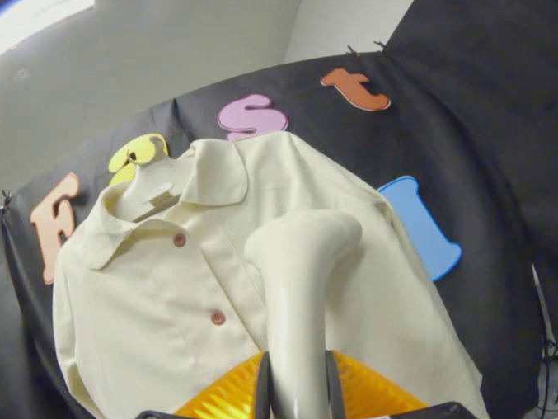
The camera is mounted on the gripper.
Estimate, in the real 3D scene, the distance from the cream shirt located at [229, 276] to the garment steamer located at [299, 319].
13.1 cm
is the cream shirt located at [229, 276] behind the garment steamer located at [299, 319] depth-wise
Yes
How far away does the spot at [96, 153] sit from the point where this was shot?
76.2 cm
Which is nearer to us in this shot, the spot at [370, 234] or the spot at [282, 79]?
The spot at [370, 234]
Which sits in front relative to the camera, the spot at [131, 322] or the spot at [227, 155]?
The spot at [131, 322]
